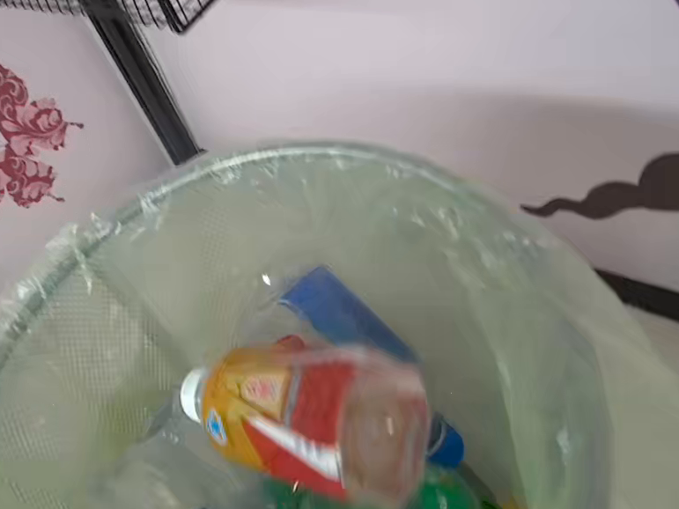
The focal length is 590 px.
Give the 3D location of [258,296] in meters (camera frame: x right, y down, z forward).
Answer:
(-0.050, 0.023, 0.350)

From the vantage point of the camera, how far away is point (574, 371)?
0.649ft

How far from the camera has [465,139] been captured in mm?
555

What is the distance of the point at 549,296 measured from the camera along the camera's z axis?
212 millimetres

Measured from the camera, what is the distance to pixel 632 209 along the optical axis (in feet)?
1.70

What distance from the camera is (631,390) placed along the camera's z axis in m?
0.19

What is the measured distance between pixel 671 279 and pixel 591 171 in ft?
0.34

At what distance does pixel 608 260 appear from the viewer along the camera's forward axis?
0.56 metres

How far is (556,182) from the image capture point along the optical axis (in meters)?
0.54

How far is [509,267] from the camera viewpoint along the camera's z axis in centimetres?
22.6

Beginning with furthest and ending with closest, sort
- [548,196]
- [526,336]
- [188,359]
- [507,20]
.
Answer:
[548,196] → [507,20] → [188,359] → [526,336]

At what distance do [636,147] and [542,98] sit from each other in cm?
7.1

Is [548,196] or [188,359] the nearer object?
[188,359]

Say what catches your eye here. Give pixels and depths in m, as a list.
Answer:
- lined bin (24,343): 0.280 m
- amber bottle (306,419): 0.257 m

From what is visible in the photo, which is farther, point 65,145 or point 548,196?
point 65,145

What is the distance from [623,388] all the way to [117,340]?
0.809 ft

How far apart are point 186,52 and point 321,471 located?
1.788 ft

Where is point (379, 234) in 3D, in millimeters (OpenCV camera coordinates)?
(16, -9, 300)
